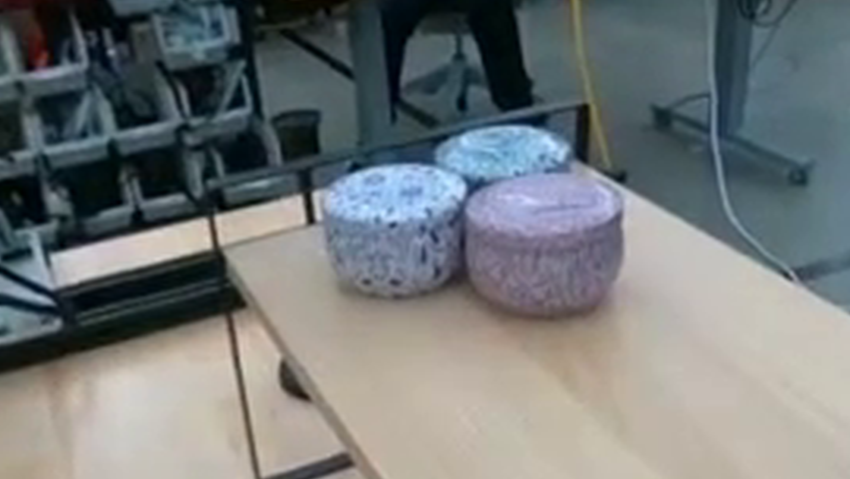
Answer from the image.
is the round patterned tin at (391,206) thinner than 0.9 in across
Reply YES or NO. NO
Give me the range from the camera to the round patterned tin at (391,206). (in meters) 0.415 m
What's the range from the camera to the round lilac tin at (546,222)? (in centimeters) 38.7 cm
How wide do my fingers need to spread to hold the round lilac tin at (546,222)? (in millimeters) 59 mm
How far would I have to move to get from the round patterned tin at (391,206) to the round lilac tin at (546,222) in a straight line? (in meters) 0.065 m
